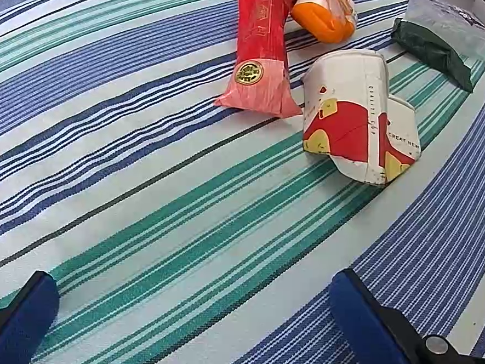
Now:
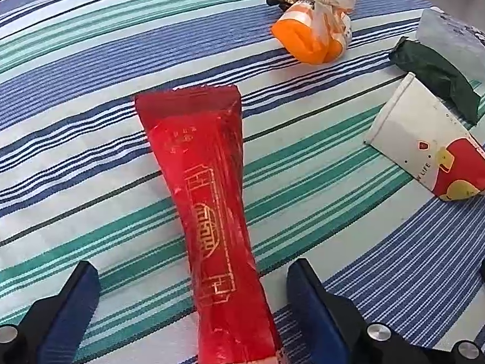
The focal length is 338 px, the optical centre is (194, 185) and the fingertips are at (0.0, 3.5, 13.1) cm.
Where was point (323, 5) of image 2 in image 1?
out of view
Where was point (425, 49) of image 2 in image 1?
[419, 27]
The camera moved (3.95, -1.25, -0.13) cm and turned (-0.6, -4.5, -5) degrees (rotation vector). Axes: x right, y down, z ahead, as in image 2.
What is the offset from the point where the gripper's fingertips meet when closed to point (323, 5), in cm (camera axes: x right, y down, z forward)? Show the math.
Same point in image 1: out of view, so can't triangulate
Depth ≈ 18.6 cm
Right of the camera ≈ 8.4 cm
Down from the camera ≈ -11.7 cm
From the fingertips = (right, down, depth) − fingertips = (8.4, -11.7, 18.6) − (0.0, 3.5, 13.1) = (8.4, -15.2, 5.5) cm
Would the fingertips close on that exact spot? no
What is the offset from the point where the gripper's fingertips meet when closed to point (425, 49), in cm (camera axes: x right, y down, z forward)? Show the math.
Same point in image 1: (419, 27)
Lens distortion: too large to triangulate
Depth ≈ 19.5 cm
Right of the camera ≈ 17.5 cm
Down from the camera ≈ -10.3 cm
From the fingertips = (right, down, depth) − fingertips = (17.5, -10.3, 19.5) − (0.0, 3.5, 13.1) = (17.5, -13.8, 6.4) cm
Would the fingertips close on that exact spot? no
